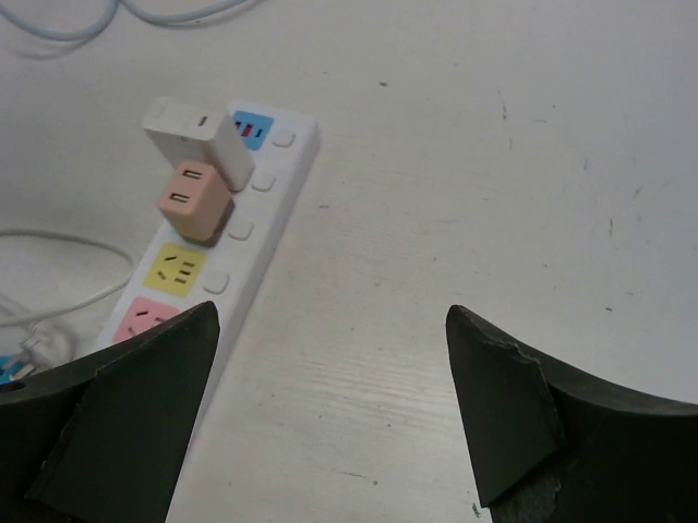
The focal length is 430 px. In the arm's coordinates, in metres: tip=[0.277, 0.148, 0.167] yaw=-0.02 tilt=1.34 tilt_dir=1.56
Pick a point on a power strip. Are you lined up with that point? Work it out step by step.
Power strip: at (180, 275)
Where the gripper would land if lowered straight down: (351, 391)
Error right in the image ≈ -0.114 m
Error up in the image ≈ 0.071 m
Image right, in the arm's axes = (cos(yaw), sin(yaw)) = (cos(-0.02), sin(-0.02)) = (1.000, -0.020)
Image up, in the arm's axes = (-sin(yaw), cos(yaw)) = (0.020, 1.000)
Move = error right × image right + error up × image up = -0.114 × (1.000, -0.020) + 0.071 × (0.020, 1.000) = (-0.113, 0.073) m
Goal = tip + move = (0.277, 0.148) + (-0.113, 0.073) = (0.164, 0.221) m
Length of the move = √((-0.113)² + 0.073²) = 0.135 m
Lined up (within 0.02 m)? 0.135 ≥ 0.02, so no
